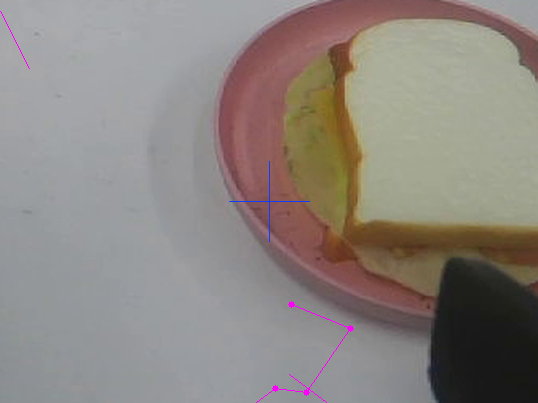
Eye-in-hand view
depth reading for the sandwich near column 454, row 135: 15.5 inches
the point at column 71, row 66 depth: 18.3 inches
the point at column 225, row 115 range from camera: 16.8 inches
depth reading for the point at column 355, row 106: 15.6 inches
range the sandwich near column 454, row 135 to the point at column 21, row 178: 8.8 inches
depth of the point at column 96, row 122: 17.5 inches
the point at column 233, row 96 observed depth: 17.3 inches
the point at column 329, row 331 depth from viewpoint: 15.1 inches
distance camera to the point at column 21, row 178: 16.5 inches
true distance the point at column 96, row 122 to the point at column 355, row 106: 5.8 inches
